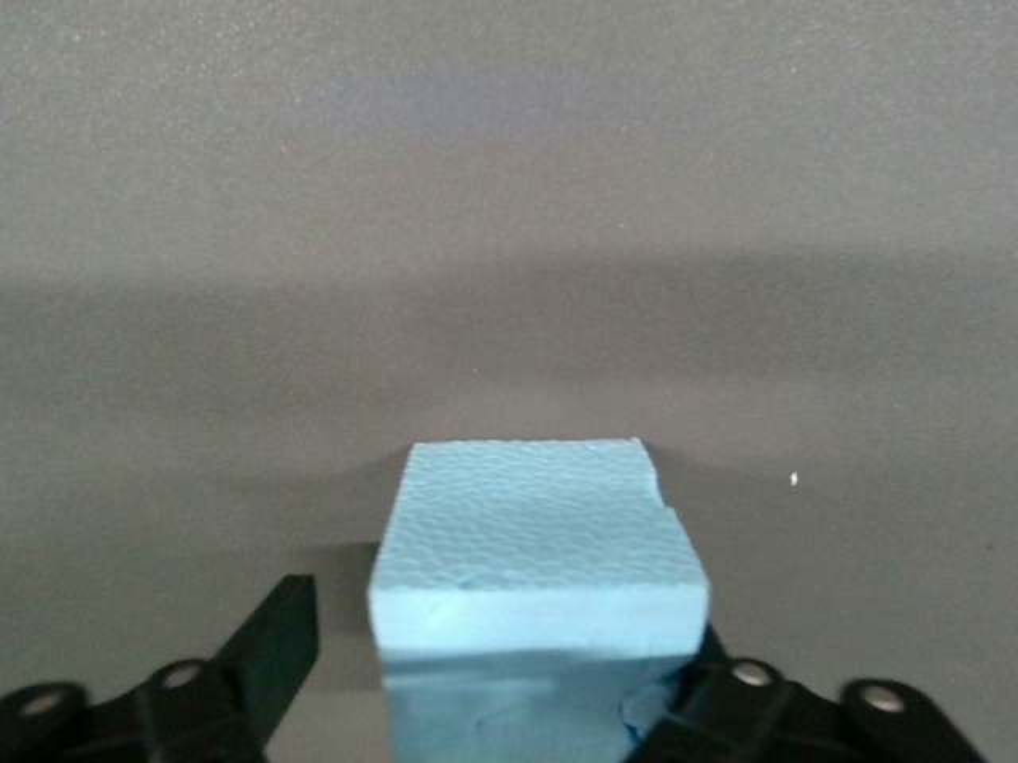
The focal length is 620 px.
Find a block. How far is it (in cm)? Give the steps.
Position in the image: (538, 588)
Endpoints: (369, 601), (707, 601)
Apparent size = 707 - 369 = 338 px
Actual size ≈ 5.5 cm
Depth = focal length * actual size / apparent size = 620 * 5.5 / 338 = 10.1 cm
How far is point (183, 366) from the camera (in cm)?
14.4
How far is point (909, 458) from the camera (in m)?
0.159
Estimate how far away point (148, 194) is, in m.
0.131
